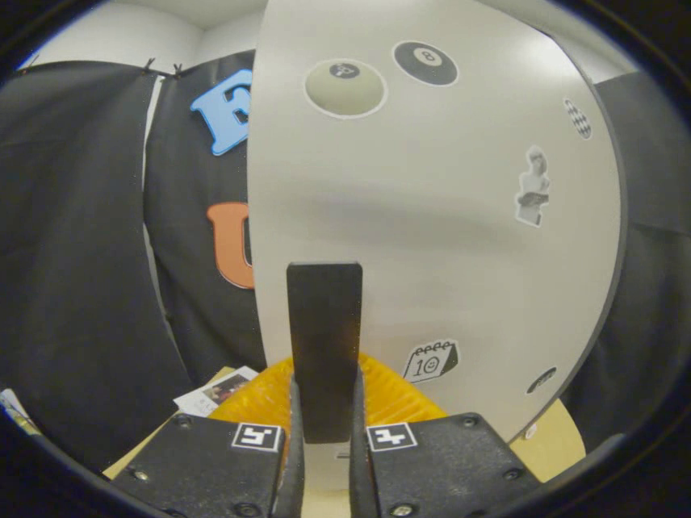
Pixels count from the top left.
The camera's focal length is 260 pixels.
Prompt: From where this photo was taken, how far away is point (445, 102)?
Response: Roughly 0.146 m.

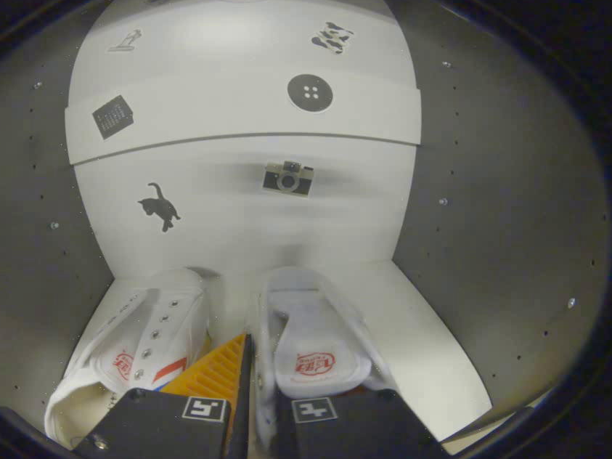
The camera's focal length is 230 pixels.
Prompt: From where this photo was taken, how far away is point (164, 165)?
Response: Roughly 0.163 m.

